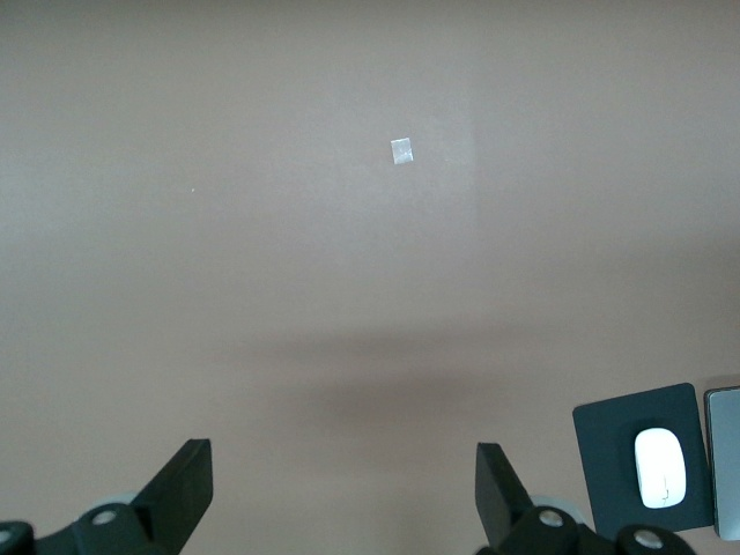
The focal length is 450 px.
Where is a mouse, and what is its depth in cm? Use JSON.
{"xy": [659, 468], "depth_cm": 58.2}
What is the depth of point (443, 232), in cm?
58.2
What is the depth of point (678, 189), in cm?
56.3
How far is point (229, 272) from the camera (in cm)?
59.9
